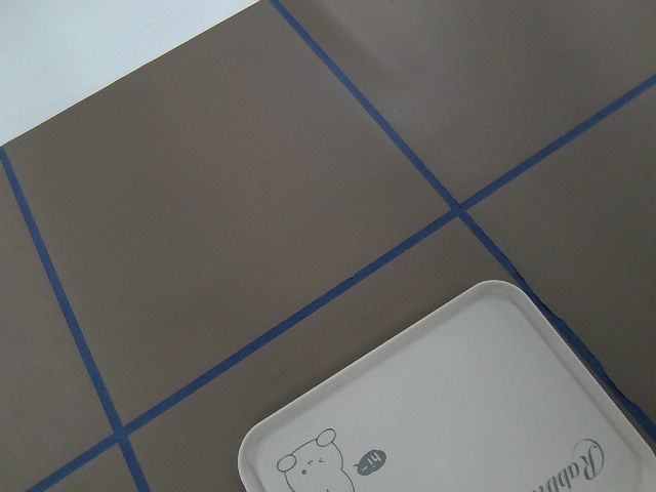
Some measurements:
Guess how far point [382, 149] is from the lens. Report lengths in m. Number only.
0.54

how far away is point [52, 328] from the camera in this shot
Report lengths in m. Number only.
0.50

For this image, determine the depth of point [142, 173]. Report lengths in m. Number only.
0.56

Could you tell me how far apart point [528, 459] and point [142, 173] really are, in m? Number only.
0.49

